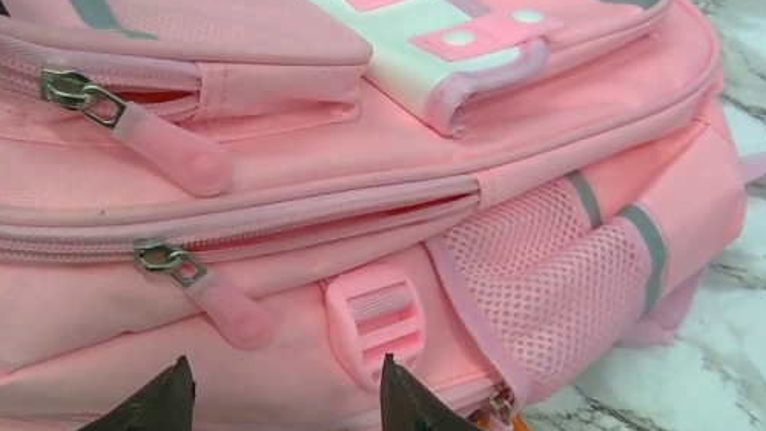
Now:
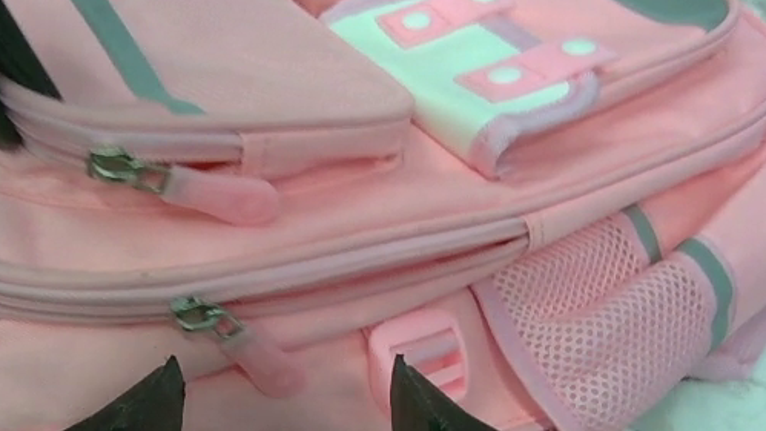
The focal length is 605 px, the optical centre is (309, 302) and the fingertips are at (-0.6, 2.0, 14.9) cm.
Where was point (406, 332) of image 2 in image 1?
[362, 284]
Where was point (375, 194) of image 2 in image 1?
[332, 142]
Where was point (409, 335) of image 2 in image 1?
[365, 287]
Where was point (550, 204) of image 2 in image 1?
[500, 164]
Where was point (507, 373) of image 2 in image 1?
[459, 329]
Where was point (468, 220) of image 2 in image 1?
[423, 174]
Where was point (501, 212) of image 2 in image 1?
[454, 168]
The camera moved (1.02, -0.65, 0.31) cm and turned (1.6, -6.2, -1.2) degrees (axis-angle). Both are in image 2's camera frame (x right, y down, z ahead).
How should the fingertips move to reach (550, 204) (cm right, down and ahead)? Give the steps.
Match in image 1: (500, 164)
Lens distortion: small
Corrected for the turn = (500, 164) rotated by (-1.6, 6.2, 1.2) degrees = (576, 181)
Shift in x = 576 - 550 = 26 px
Pixels from centre = 576 - 309 = 267 px
Depth = (focal length × move right - pixels from centre × move ahead) / shift = (605 × 1.02 - 267 × 0.31) / 26 = (617.1 - 82.77) / 26 = 534.33 / 26 = 20.6 cm
Right of the camera = (x - centre x) × depth / focal length = (550 - 309) × 20.6 / 605 = 8.2 cm
Down from the camera = (y - centre y) × depth / focal length = (204 - 302) × 20.6 / 605 = -3.3 cm
Offset = (right, down, depth) - fingertips = (8.2, -3.3, 20.6) - (-0.6, 2.0, 14.9) = (8.8, -5.3, 5.7) cm
Is that point where the fingertips would close? no
